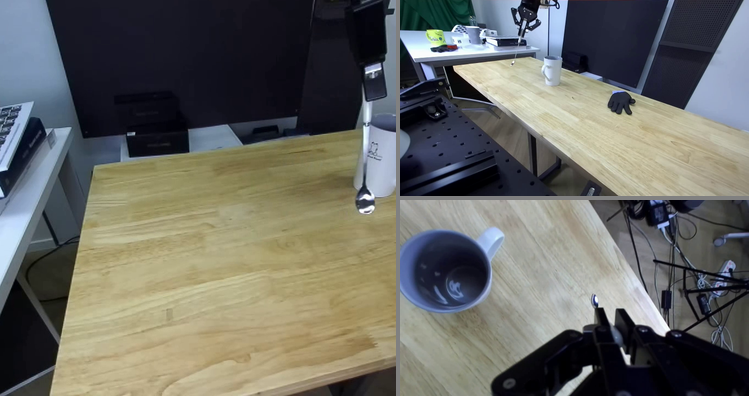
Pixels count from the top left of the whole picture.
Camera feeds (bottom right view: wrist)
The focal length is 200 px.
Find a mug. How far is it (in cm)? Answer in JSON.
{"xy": [449, 271], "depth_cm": 30.0}
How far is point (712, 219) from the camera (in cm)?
148.9
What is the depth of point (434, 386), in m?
0.301
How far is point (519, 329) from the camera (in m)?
0.345
